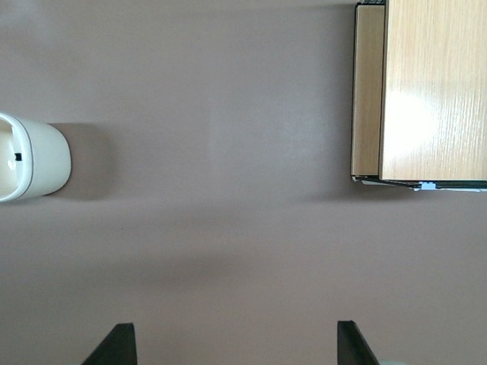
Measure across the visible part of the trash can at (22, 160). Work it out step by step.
True span: about 11.7 cm
Opposite edges: (22, 118), (22, 198)
Span in pixels = 198 - 118 = 80 px
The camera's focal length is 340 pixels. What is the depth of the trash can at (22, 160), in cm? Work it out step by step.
Distance = focal length * true span / span in pixels = 340 * 11.7 / 80 = 49.7 cm
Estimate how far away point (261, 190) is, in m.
0.618
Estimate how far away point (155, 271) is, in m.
0.632
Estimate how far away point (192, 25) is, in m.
0.588
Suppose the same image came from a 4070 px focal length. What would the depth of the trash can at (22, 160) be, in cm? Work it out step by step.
Distance = focal length * true span / span in pixels = 4070 * 11.7 / 80 = 595.2 cm
